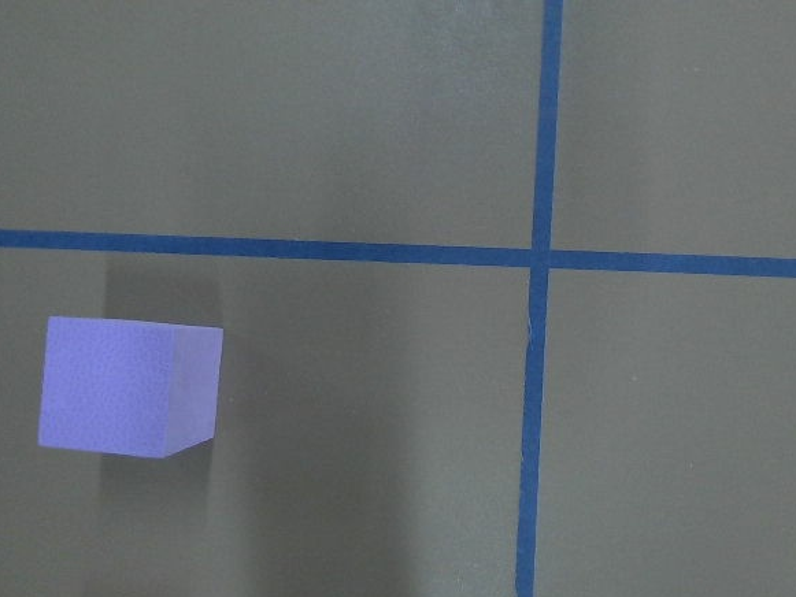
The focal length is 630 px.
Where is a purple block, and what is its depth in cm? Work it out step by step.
Pixel: (123, 388)
Endpoints: (124, 455), (135, 321)
Size in pixels = √((135 − 124)² + (455 − 321)²) = 134 px
Physical size ≈ 6.2 cm
Distance = focal length × physical size ÷ size in pixels = 630 × 6.2 ÷ 134 = 29.1 cm
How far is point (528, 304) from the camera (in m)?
0.344
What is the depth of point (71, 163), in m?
0.353
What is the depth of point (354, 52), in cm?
34.6
